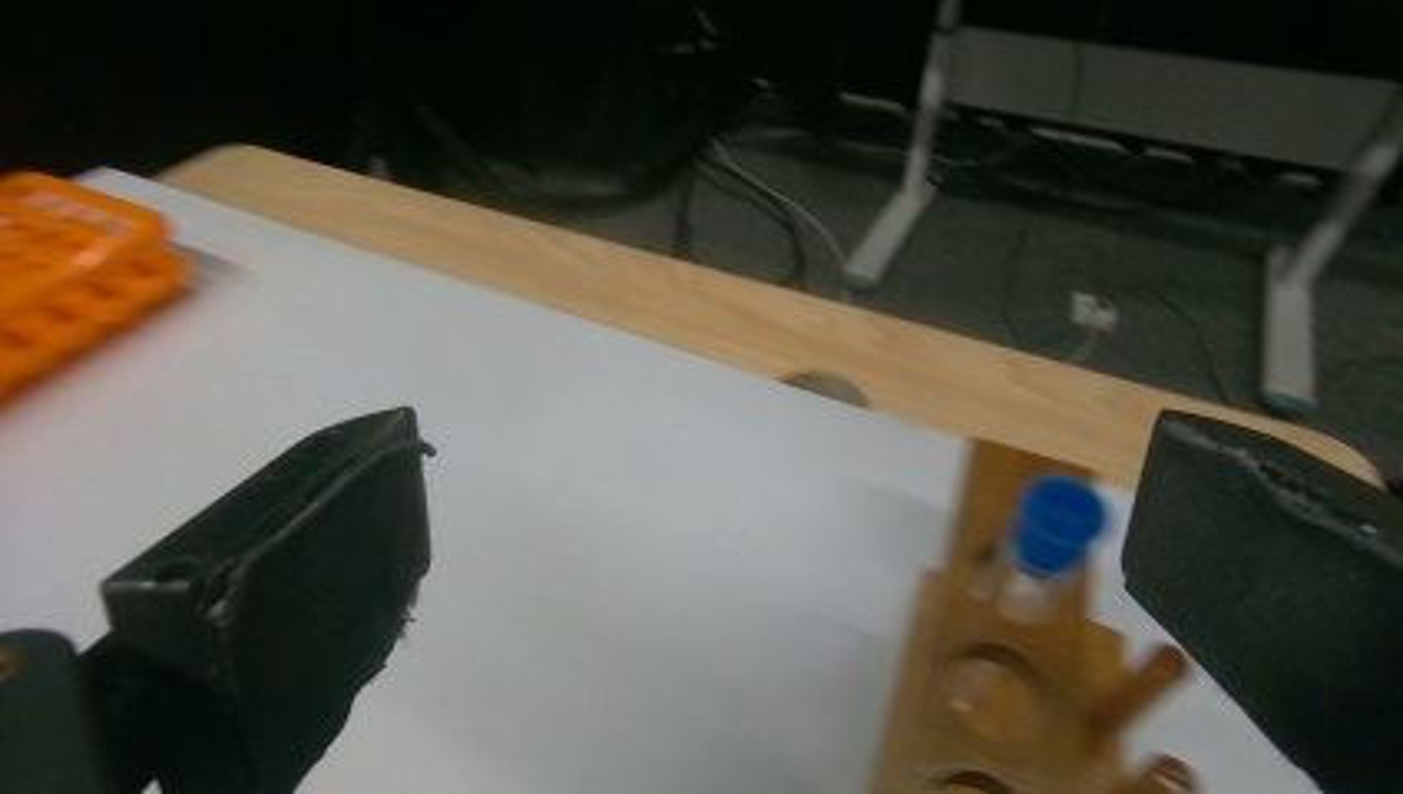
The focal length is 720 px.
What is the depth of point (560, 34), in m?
1.388
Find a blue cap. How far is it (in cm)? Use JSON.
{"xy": [1060, 521], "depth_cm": 14.3}
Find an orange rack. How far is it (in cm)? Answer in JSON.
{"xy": [90, 263], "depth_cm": 35.9}
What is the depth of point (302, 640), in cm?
6.5
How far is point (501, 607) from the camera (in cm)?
26.8
